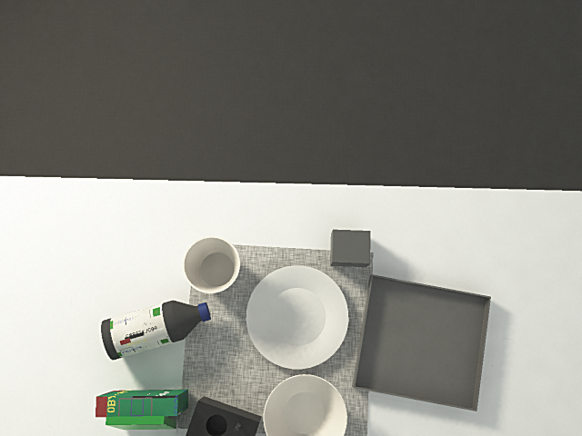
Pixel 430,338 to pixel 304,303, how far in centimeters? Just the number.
22.0
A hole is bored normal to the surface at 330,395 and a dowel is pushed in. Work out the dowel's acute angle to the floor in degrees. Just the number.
30
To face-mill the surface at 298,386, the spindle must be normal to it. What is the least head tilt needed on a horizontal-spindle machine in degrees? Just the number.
34
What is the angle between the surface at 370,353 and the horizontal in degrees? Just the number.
0
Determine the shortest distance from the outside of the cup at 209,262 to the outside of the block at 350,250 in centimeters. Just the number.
15.2
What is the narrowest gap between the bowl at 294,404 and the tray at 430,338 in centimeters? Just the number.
3.8
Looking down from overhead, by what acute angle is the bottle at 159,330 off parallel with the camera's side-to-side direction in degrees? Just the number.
16
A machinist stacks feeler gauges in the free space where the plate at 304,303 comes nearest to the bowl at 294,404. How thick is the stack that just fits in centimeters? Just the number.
2.5
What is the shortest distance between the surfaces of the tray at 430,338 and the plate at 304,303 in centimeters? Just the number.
2.5
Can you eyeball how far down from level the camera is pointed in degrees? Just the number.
79
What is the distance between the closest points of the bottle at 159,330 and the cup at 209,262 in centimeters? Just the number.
2.1
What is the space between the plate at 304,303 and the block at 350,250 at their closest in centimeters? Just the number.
1.8
